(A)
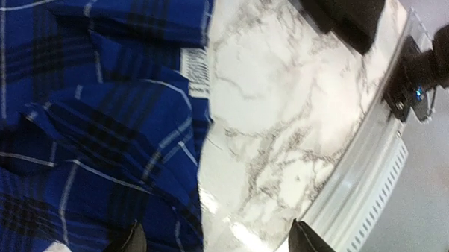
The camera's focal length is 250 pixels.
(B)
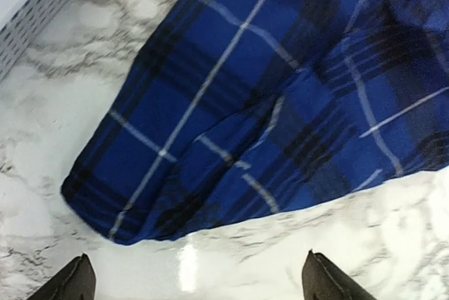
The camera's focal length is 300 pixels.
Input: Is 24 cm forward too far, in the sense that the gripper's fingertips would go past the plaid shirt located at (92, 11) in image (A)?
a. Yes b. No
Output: a
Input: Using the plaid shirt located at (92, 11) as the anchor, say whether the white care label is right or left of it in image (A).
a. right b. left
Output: a
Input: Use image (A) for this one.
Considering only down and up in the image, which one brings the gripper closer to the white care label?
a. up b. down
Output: a
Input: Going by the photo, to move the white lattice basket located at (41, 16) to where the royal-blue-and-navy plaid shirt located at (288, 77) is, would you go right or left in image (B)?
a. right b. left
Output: a
